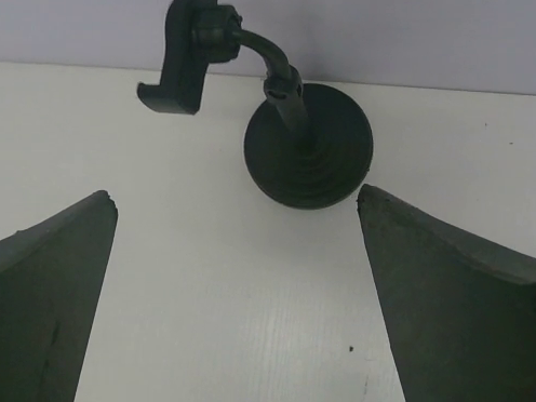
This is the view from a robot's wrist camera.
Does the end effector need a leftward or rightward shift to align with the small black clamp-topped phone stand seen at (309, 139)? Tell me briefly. Easy: right.
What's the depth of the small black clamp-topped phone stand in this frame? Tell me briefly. Estimated at 13.9 in.
